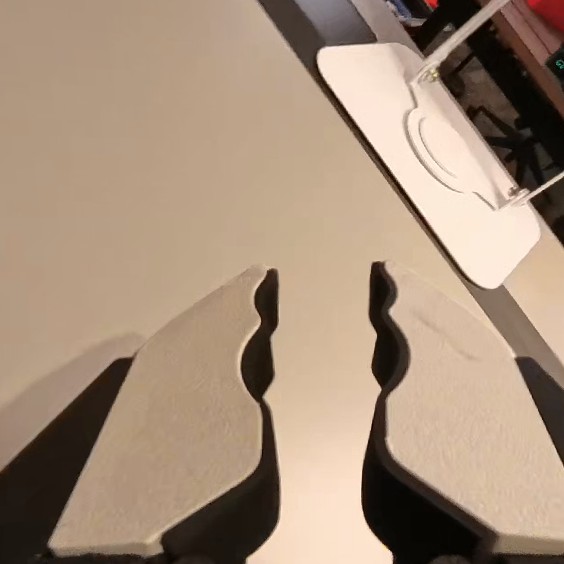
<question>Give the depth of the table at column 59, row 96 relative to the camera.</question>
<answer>9.7 inches</answer>
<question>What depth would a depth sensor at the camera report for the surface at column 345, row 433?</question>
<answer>9.3 inches</answer>
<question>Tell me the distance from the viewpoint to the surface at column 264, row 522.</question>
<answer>3.0 inches</answer>
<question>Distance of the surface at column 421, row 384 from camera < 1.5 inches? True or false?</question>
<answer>false</answer>
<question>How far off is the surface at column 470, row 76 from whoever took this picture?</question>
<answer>118.0 inches</answer>
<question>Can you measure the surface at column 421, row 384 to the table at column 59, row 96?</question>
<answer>9.1 inches</answer>
